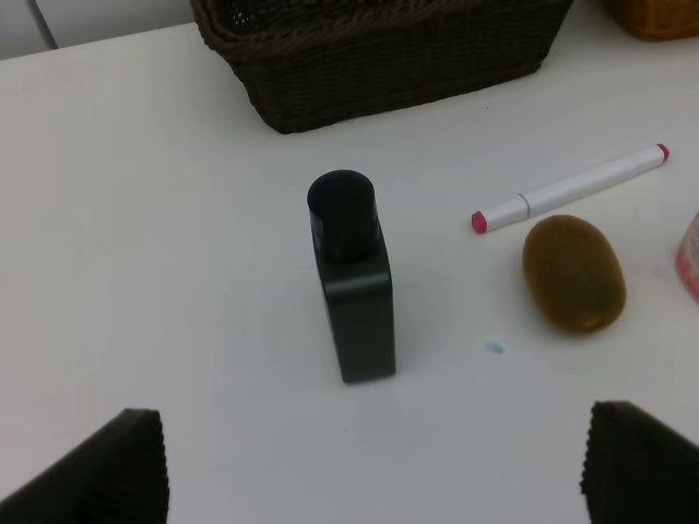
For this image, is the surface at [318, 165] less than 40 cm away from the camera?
No.

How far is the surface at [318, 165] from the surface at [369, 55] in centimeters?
9.2 cm.

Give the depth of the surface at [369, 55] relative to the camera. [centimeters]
47.7 cm.

